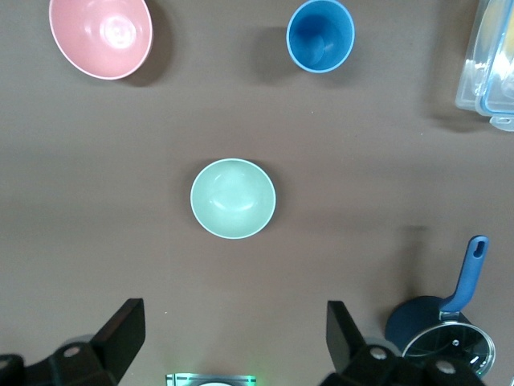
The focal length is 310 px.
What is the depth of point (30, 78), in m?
0.482
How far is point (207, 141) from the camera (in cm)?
51.9
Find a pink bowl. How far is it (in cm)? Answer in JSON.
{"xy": [104, 36], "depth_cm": 45.3}
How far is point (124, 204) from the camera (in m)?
0.552
